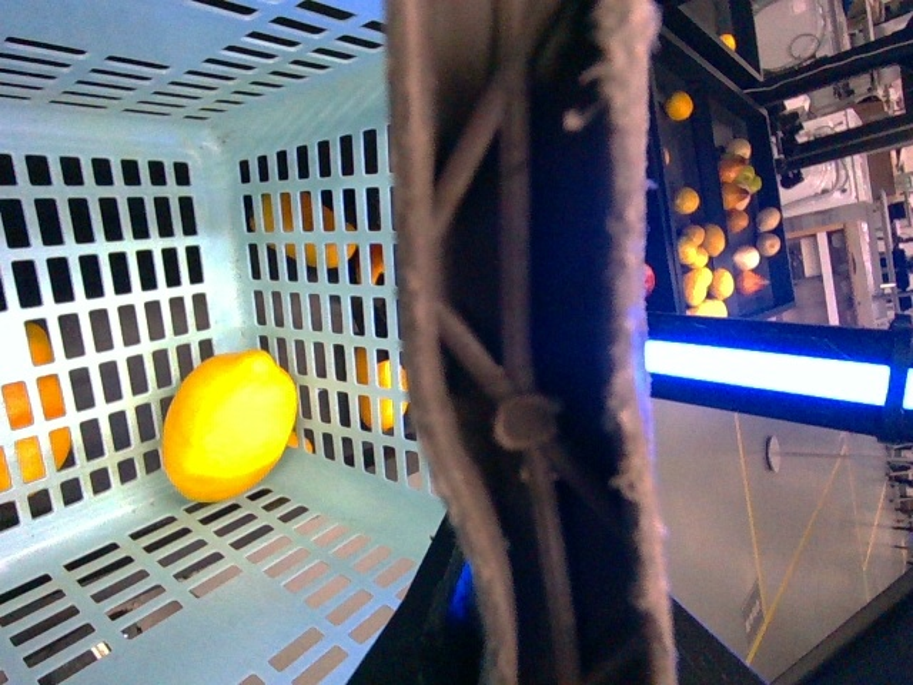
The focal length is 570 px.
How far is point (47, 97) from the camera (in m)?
0.235
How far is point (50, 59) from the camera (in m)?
0.191
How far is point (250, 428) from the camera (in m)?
0.304
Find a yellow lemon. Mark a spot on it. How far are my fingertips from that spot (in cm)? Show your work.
Where the fingertips would meet: at (505, 469), depth ≈ 10.2 cm
Yellow lemon: at (230, 424), depth ≈ 29.7 cm
Ahead = object depth - fingertip depth = 29.7 - 10.2 = 19.5 cm
Right of the fingertips ≈ -12.7 cm
Down from the fingertips ≈ 1.8 cm
Distance = √(ahead² + right² + down²) = √(19.5² + (-12.7)² + 1.8²) = 23.3 cm
